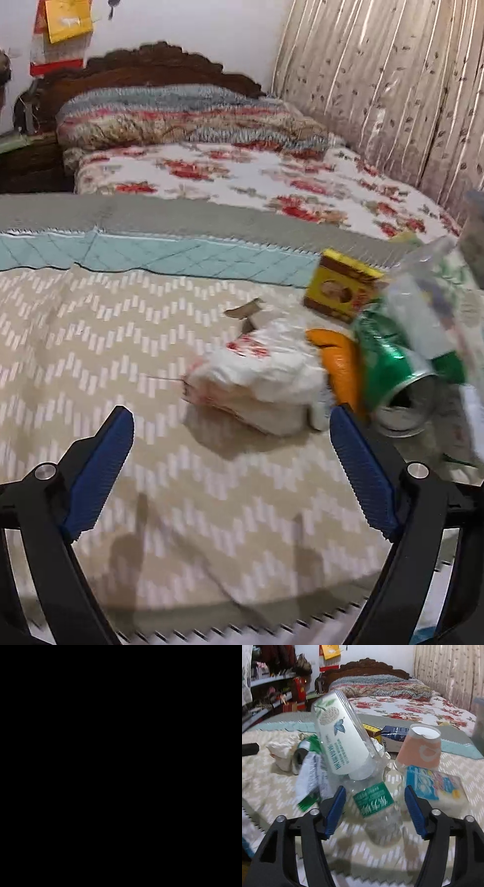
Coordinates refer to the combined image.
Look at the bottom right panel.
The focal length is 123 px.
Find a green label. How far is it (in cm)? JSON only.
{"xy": [374, 806], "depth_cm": 11.4}
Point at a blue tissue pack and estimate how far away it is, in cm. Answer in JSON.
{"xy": [434, 786], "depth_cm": 14.5}
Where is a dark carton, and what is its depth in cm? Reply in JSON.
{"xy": [392, 737], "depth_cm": 22.9}
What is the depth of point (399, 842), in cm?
12.0
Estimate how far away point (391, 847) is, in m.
0.114
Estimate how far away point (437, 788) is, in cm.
14.3
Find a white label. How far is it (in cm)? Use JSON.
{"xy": [343, 735], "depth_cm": 12.6}
